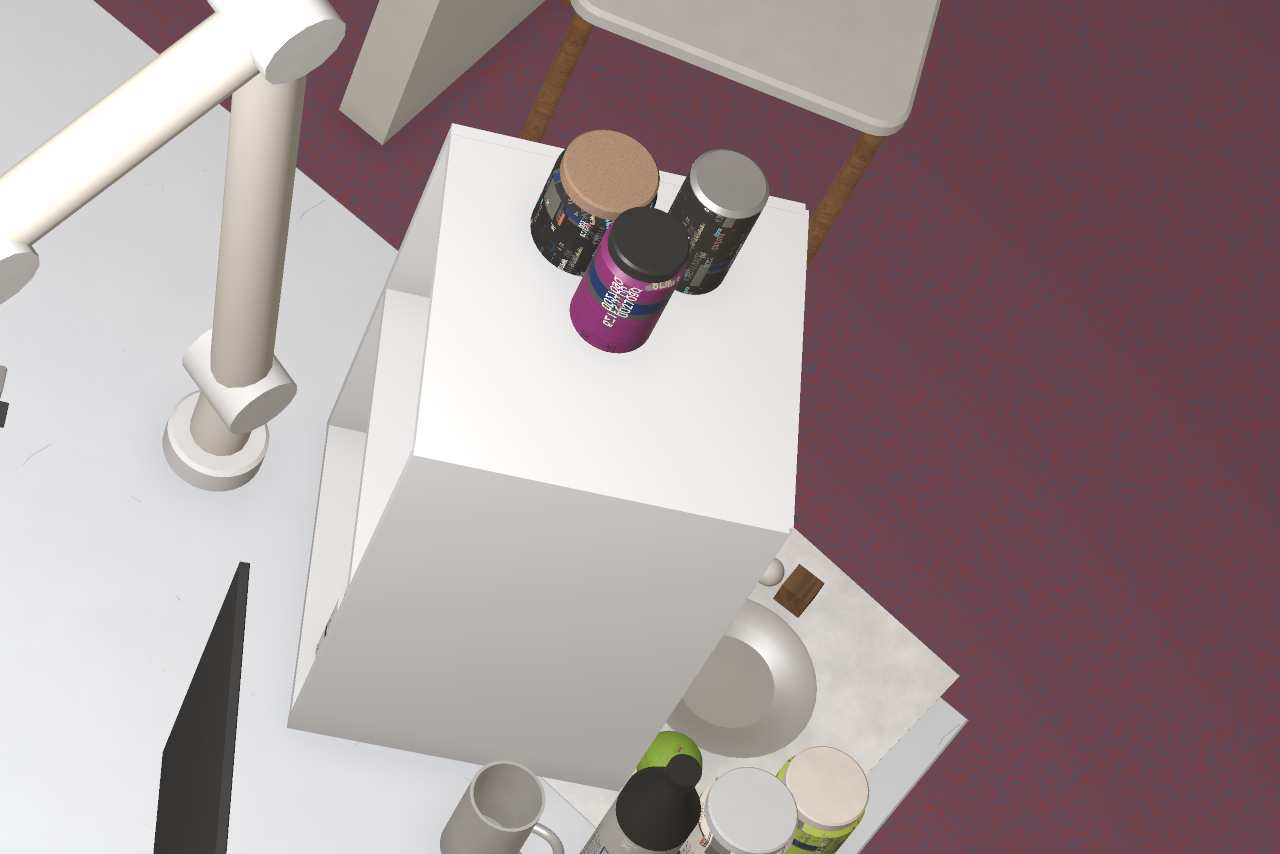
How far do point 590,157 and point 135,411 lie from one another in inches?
25.52

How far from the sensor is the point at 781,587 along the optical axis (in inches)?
133.51

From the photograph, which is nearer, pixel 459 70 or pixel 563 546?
pixel 563 546

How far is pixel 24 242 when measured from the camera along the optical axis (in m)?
2.705

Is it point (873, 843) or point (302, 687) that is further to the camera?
point (873, 843)

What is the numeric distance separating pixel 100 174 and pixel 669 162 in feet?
7.239

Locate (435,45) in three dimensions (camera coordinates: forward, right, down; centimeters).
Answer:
(458.7, -25.9, -48.4)

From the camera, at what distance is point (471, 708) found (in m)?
3.143

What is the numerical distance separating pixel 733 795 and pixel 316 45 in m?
0.841

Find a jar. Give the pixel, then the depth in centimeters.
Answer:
(824, 798), 320.2 centimeters

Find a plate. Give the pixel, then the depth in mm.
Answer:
(750, 689), 3349 mm

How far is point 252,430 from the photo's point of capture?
3303 millimetres

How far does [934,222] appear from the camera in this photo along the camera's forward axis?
16.125 ft

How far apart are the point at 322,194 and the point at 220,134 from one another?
0.377 feet

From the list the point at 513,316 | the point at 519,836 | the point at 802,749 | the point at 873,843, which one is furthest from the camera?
the point at 873,843

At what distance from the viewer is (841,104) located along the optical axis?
4.367 meters

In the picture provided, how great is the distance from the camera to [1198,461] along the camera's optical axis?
483.5cm

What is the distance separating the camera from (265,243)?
2.937 metres

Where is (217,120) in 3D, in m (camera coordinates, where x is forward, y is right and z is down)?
(3.511, -0.410, -0.298)
